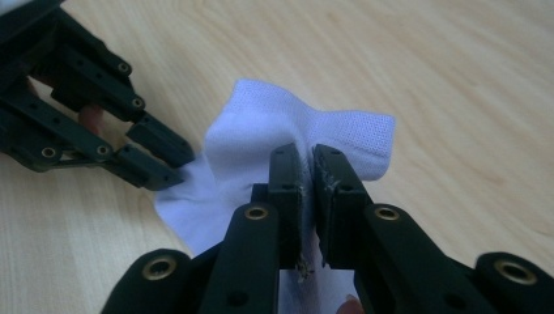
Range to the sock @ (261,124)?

0.095 m

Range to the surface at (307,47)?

0.263 m

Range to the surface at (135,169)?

0.161 m

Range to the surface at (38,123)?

0.131 m

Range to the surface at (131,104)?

0.163 m

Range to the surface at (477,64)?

0.263 m

